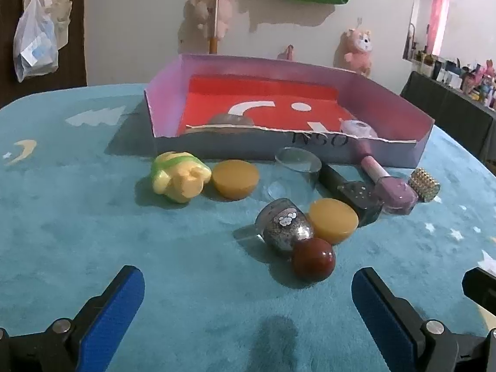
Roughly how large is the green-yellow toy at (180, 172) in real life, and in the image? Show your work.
Physical size ≈ 3.6 cm
Opposite edges: (169, 198), (189, 153)
Size in pixels = sqrt((189 - 169)^2 + (198 - 153)^2) = 49 px
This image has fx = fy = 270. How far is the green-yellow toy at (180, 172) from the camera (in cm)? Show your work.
Distance = focal length * physical size / size in pixels = 270 * 3.6 / 49 = 19.8 cm
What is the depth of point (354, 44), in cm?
111.3
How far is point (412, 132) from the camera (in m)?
0.295
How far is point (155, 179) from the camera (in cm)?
18.3
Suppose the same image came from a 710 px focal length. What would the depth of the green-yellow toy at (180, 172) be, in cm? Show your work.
Distance = focal length * physical size / size in pixels = 710 * 3.6 / 49 = 52.2 cm
